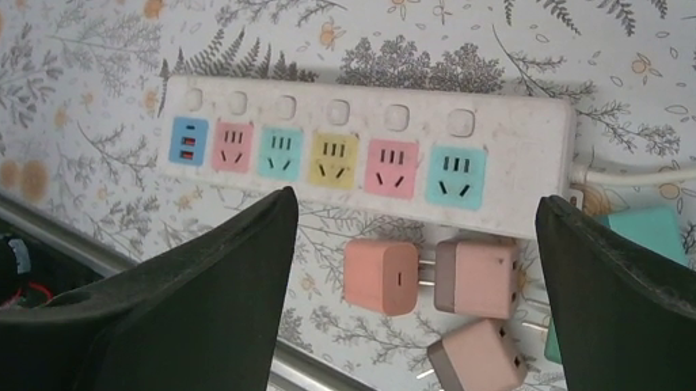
is the white strip more right than the gripper fingers Answer: No
Report the depth value at the white strip. Roughly is fine. Answer: 33 cm
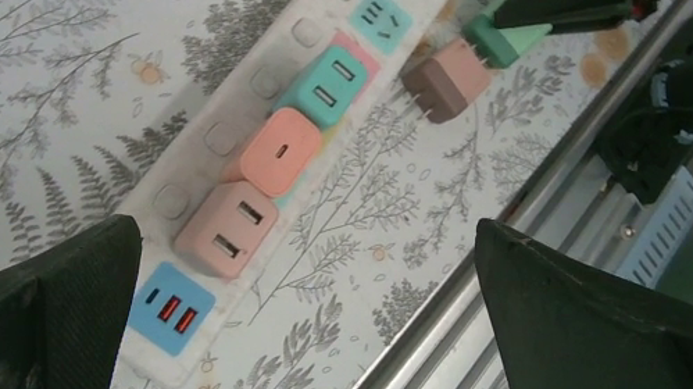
is the teal plug @ x=332, y=84 more right than the gripper fingers Answer: Yes
Report the depth value at the teal plug @ x=332, y=84. Roughly is fine. Answer: 27 cm
